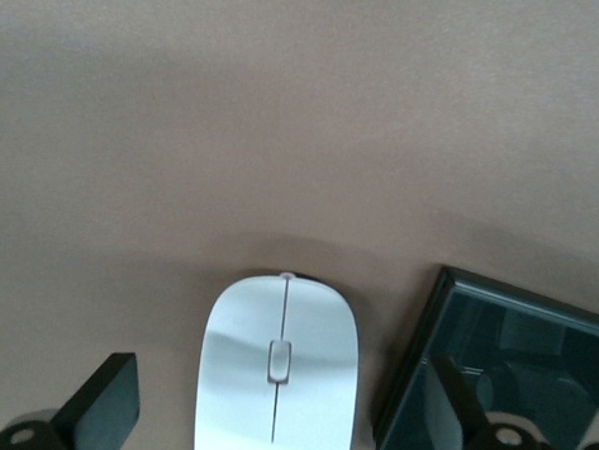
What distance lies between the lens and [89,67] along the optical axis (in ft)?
0.54

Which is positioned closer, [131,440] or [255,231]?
[255,231]

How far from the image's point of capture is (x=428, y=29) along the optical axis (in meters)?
0.16

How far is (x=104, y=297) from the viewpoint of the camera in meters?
0.19

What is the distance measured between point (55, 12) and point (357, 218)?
0.12m

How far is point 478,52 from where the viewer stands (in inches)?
6.21

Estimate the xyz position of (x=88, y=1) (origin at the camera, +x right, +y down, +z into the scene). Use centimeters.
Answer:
(-7.0, -7.3, 15.9)

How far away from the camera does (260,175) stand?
0.566 ft

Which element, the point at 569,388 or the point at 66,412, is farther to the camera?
the point at 569,388

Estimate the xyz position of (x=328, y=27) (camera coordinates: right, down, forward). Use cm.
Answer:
(1.0, -6.5, 15.8)

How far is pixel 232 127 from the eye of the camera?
0.552 feet

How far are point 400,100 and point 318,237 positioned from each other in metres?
0.06

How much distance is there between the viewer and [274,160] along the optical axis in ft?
0.56

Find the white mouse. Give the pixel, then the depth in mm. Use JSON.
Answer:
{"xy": [279, 399], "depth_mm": 169}

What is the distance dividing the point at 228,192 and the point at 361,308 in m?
0.07

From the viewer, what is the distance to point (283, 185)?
0.17 metres

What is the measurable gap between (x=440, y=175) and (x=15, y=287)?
0.16m

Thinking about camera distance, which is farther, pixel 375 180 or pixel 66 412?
pixel 375 180
